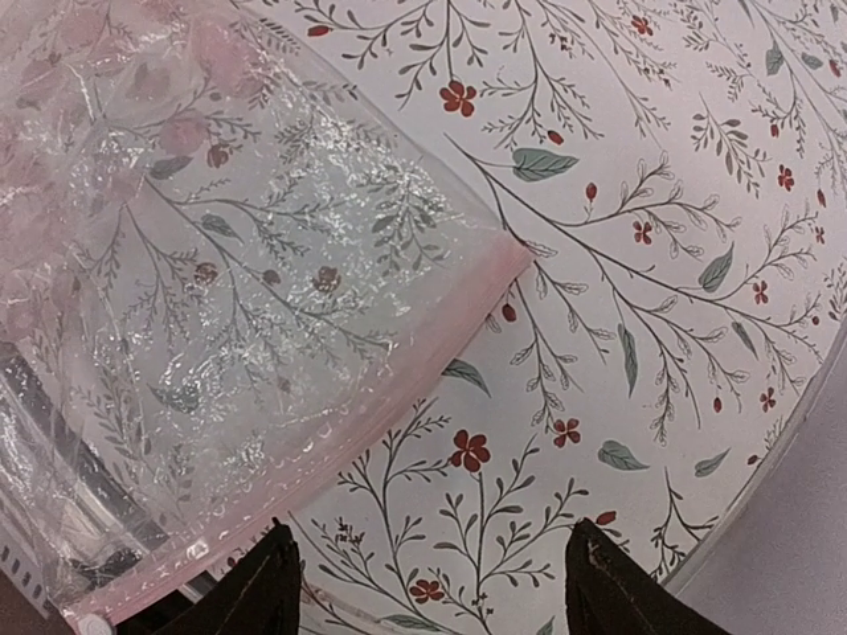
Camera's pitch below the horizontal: 87°
